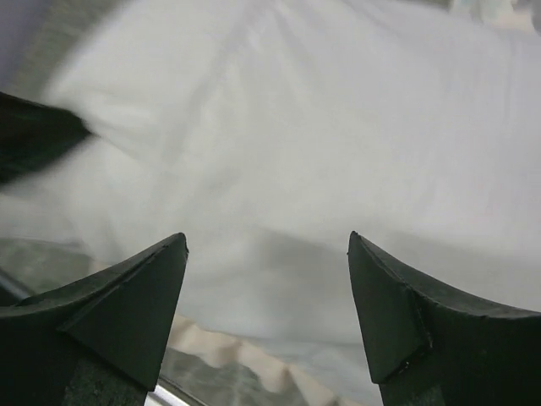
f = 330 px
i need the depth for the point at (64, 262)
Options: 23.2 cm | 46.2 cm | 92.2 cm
46.2 cm
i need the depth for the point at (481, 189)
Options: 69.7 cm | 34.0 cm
34.0 cm
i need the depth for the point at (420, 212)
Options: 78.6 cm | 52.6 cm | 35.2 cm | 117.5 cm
35.2 cm
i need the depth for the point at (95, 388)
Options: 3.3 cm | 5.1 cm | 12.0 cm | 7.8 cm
7.8 cm
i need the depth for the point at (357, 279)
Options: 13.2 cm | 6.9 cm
13.2 cm
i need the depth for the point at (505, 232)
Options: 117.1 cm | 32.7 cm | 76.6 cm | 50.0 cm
32.7 cm
